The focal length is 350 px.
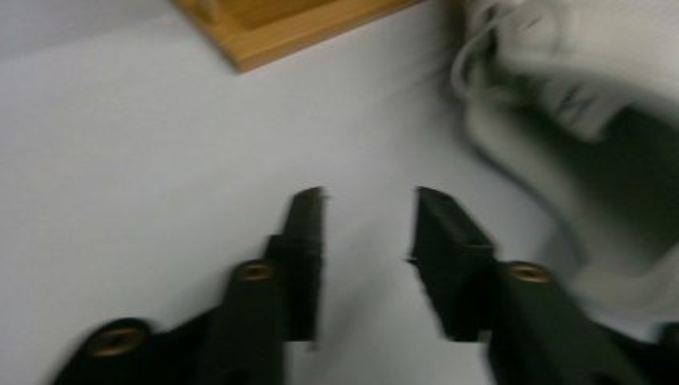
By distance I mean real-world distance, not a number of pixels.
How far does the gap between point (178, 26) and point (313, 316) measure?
21.1cm

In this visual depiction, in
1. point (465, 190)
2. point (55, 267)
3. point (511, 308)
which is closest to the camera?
point (511, 308)

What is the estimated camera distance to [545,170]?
7.06 inches

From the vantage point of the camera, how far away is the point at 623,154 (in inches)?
7.50

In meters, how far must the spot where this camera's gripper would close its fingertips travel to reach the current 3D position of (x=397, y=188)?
0.058

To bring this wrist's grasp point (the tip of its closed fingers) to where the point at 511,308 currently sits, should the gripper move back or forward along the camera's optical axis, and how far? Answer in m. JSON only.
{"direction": "back", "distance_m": 0.051}

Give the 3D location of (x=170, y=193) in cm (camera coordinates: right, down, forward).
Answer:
(-7.5, 0.0, 15.4)

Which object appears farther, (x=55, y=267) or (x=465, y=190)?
(x=465, y=190)

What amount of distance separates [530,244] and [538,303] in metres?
0.112

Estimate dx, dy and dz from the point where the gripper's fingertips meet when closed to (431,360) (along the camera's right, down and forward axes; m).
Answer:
(0.025, 0.055, 0.015)

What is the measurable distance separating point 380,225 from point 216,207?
7.3cm

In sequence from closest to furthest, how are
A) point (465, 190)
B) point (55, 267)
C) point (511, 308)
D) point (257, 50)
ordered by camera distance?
point (511, 308) < point (55, 267) < point (465, 190) < point (257, 50)

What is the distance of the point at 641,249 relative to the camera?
0.159m

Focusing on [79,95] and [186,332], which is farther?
[79,95]

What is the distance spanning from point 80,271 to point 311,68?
15.2 centimetres

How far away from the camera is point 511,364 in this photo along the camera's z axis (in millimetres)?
62

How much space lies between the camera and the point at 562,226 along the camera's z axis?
166mm

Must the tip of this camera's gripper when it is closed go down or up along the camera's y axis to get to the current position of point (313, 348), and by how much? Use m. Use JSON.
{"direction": "down", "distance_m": 0.050}

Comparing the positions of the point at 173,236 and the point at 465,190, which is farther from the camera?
the point at 465,190

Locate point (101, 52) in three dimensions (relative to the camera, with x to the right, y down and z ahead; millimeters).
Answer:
(-135, -80, 196)

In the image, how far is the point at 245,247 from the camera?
5.67 inches

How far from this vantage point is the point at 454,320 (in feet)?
0.256

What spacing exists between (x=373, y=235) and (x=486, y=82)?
105 millimetres

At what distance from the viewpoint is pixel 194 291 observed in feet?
0.436

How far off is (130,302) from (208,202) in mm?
48

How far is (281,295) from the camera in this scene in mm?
63

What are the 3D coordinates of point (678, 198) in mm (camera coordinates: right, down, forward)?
(172, 3, 175)
